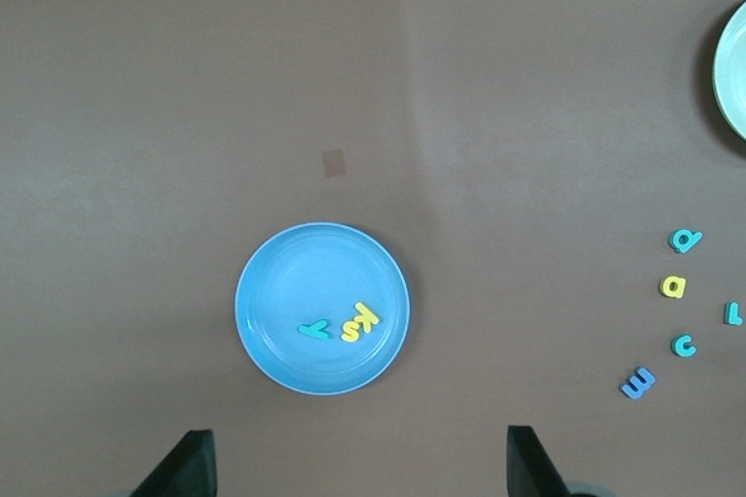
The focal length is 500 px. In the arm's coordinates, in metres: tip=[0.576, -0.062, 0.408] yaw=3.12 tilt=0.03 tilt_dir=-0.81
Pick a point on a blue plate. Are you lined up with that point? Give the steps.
Blue plate: at (304, 284)
Spot straight below the gripper: (393, 281)
Gap right in the picture ≈ -0.104 m
Gap up in the picture ≈ -0.002 m
Picture right, in the arm's axes = (cos(yaw), sin(yaw)) = (cos(3.12), sin(3.12)) = (-1.000, 0.022)
Picture up, in the arm's axes = (-sin(yaw), cos(yaw)) = (-0.022, -1.000)
Move = gap right × picture right + gap up × picture up = -0.104 × (-1.000, 0.022) + (-0.002) × (-0.022, -1.000) = (0.104, 0.000) m
Goal = tip + move = (0.576, -0.062) + (0.104, 0.000) = (0.680, -0.062) m
Distance to move = √(0.104² + 0.000²) = 0.104 m
Lined up (within 0.02 m)? 0.104 ≥ 0.02, so no
